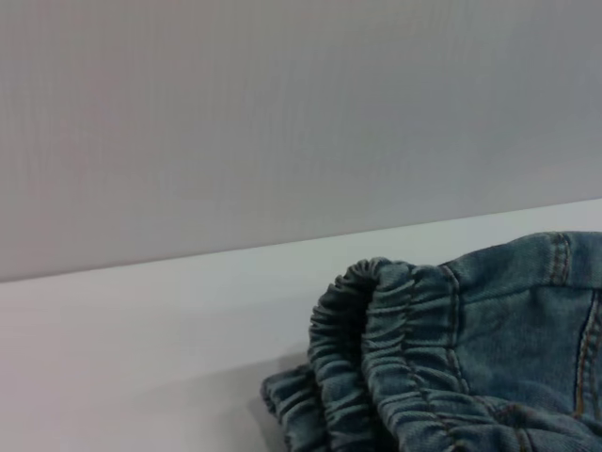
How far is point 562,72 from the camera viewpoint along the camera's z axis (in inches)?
18.21

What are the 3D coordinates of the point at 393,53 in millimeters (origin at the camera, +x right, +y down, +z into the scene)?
(69, -123, 403)

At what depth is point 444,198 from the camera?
0.503m

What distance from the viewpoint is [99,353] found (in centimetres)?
35.2

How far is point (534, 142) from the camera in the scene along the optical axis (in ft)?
1.639

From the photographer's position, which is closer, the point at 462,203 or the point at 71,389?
the point at 71,389

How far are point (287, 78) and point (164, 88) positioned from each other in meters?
0.082

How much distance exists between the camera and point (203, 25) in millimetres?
350

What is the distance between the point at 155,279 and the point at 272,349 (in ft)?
0.359

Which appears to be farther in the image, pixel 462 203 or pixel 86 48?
pixel 462 203

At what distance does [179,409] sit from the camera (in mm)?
318

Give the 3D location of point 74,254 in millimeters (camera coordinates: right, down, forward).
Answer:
(-159, 19, 417)

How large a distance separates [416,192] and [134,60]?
254 millimetres

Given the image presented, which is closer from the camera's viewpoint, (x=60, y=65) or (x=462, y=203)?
(x=60, y=65)

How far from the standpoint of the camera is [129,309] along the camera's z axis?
38.6cm

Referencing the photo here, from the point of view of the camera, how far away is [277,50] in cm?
37.4

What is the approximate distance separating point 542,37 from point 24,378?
42.4 cm
